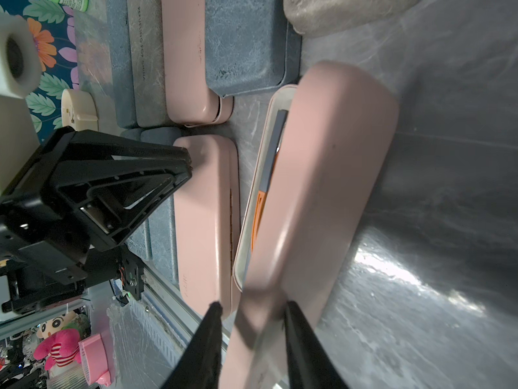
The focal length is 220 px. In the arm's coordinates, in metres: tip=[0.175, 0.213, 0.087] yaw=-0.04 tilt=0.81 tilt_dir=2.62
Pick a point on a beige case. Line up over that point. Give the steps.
Beige case: pixel (195, 107)
Where the gripper would land: (245, 314)
Offset right in the image ≈ -0.102 m
Offset up in the image ≈ 0.105 m
Image right, in the arm's axes = (cos(yaw), sin(yaw)) = (cos(-0.04), sin(-0.04)) = (0.999, -0.040)
Image up, in the arm's axes = (-sin(yaw), cos(yaw)) = (0.040, 0.999)
Move = offset right × image right + offset up × image up = -0.102 × (0.999, -0.040) + 0.105 × (0.040, 0.999) = (-0.098, 0.109) m
Target = tip + move = (0.175, 0.213) + (-0.098, 0.109) = (0.077, 0.322) m
Length of the move = √((-0.098)² + 0.109²) = 0.147 m
Lined up before the move (within 0.02 m)? 0.147 ≥ 0.02, so no
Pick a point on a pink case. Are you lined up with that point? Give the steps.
Pink case: pixel (208, 196)
Where the gripper would land: (245, 314)
Offset right in the image ≈ -0.089 m
Offset up in the image ≈ 0.034 m
Image right, in the arm's axes = (cos(yaw), sin(yaw)) = (cos(-0.04), sin(-0.04)) = (0.999, -0.040)
Image up, in the arm's axes = (-sin(yaw), cos(yaw)) = (0.040, 0.999)
Move = offset right × image right + offset up × image up = -0.089 × (0.999, -0.040) + 0.034 × (0.040, 0.999) = (-0.088, 0.038) m
Target = tip + move = (0.175, 0.213) + (-0.088, 0.038) = (0.087, 0.251) m
Length of the move = √((-0.088)² + 0.038²) = 0.096 m
Lined up (within 0.02 m)? 0.096 ≥ 0.02, so no
